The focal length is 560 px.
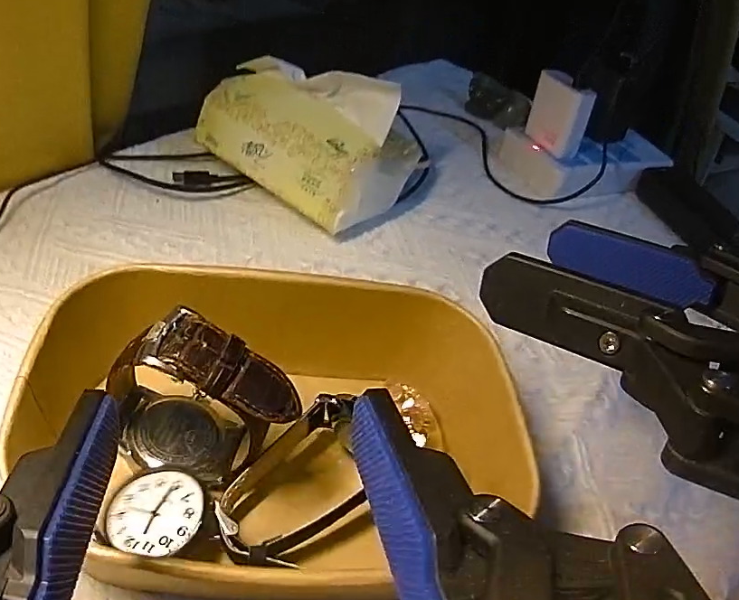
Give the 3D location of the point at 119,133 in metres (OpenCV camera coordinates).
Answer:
(-0.171, -0.117, 0.349)

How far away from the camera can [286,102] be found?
309 mm

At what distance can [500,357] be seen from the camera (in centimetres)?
20.0

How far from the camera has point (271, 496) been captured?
0.194 meters

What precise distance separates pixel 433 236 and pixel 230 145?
137mm

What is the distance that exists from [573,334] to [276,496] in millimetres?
123

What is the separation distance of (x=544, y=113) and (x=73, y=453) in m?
0.413

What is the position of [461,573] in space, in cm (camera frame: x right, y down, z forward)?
(1.6, 4.0, 7.6)

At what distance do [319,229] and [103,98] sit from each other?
166mm

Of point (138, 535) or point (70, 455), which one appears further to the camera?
point (138, 535)

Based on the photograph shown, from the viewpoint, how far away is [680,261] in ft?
0.527

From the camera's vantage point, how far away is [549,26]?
0.822 m

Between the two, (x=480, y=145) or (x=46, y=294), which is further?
(x=480, y=145)

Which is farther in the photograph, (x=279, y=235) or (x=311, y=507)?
(x=279, y=235)

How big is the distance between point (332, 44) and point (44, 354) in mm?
537

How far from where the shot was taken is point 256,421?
0.525ft

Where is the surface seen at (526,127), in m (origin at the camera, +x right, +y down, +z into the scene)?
(0.134, -0.135, 0.430)

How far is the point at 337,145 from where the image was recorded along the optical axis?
0.300 meters

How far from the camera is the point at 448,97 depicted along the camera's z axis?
20.78 inches

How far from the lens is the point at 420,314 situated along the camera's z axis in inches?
8.72

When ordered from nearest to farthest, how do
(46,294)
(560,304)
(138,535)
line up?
(560,304) → (138,535) → (46,294)

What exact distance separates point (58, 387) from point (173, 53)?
1.259ft

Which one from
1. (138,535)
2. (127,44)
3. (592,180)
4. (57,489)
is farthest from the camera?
(592,180)
